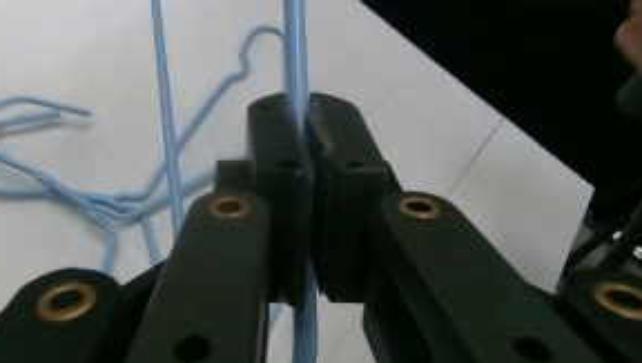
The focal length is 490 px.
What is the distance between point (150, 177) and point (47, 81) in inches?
3.74

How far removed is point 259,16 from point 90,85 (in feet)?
0.577

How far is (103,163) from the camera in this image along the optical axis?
0.924 feet

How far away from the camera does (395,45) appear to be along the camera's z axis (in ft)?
1.612

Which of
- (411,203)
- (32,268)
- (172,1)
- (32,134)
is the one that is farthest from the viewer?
(172,1)

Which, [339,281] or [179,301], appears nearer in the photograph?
[179,301]

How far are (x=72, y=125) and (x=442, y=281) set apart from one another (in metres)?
0.283

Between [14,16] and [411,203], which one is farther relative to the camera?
[14,16]

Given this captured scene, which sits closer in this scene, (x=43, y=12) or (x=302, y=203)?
(x=302, y=203)

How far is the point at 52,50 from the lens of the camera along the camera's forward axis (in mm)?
310

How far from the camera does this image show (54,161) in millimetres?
269

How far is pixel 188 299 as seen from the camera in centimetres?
5.9

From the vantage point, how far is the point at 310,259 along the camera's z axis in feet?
0.315

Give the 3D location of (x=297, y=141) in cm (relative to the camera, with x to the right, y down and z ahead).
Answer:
(-0.5, -0.8, 9.8)

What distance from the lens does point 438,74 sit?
1.617ft

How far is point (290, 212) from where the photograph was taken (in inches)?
3.49

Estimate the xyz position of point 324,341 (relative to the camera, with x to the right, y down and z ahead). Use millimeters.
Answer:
(1, 93, 284)

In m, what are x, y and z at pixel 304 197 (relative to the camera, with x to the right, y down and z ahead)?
(-0.003, 0.003, 0.088)

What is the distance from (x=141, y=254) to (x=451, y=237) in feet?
0.735

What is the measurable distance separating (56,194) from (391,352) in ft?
0.791

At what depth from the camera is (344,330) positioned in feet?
0.964

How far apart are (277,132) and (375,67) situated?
372 mm

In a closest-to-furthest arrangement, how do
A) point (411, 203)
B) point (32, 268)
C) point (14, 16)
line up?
point (411, 203)
point (32, 268)
point (14, 16)
